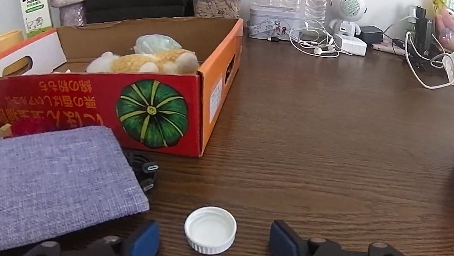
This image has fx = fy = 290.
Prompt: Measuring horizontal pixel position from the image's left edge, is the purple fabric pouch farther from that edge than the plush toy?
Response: No

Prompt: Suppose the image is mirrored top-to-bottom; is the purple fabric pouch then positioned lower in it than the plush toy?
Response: No

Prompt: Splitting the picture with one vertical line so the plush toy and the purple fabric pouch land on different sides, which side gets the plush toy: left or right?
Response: Right

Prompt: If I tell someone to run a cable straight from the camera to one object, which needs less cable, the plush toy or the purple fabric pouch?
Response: The purple fabric pouch

